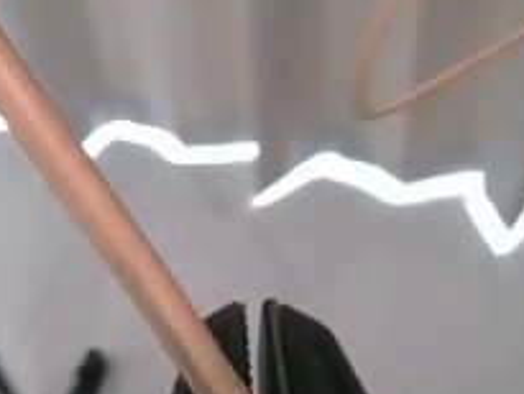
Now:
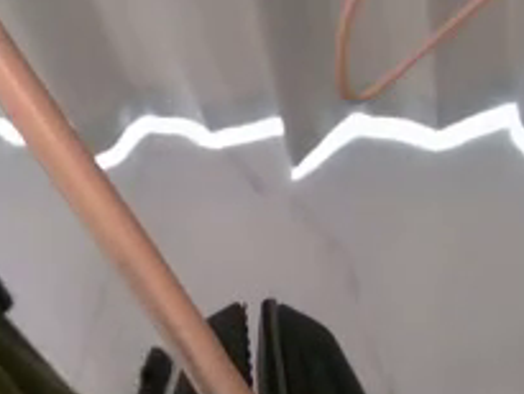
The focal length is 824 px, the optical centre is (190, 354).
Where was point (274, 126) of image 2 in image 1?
[247, 151]
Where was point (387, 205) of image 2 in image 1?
[342, 249]
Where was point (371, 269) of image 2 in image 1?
[319, 309]
